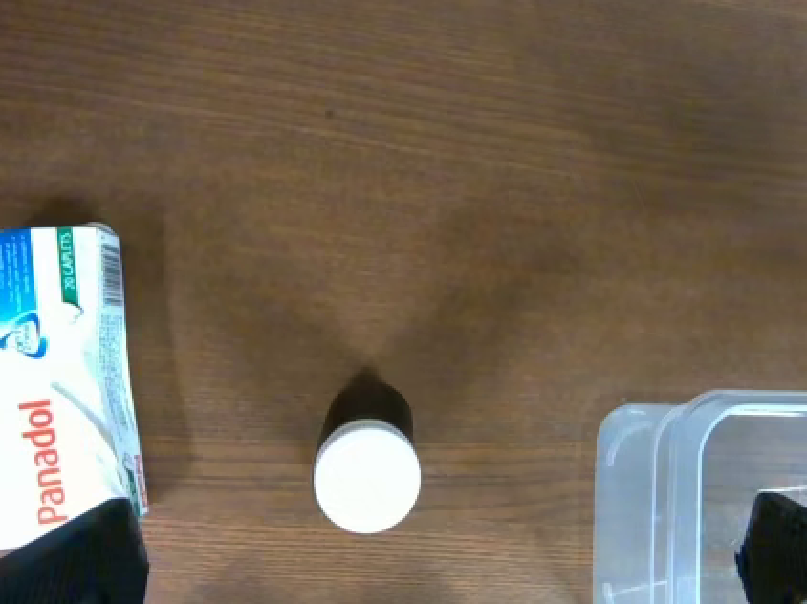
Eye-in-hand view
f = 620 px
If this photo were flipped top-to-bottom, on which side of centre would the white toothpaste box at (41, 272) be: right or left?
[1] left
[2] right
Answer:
[1]
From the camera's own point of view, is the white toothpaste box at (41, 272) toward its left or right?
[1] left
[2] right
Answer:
[1]
